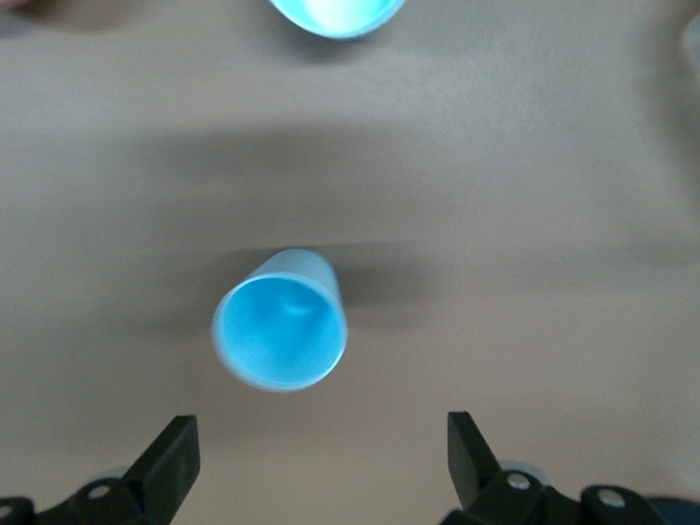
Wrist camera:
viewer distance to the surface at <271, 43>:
10.7 inches
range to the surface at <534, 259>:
12.6 inches
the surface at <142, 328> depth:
13.7 inches
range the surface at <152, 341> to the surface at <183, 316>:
1.5 inches
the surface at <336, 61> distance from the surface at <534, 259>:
7.9 inches
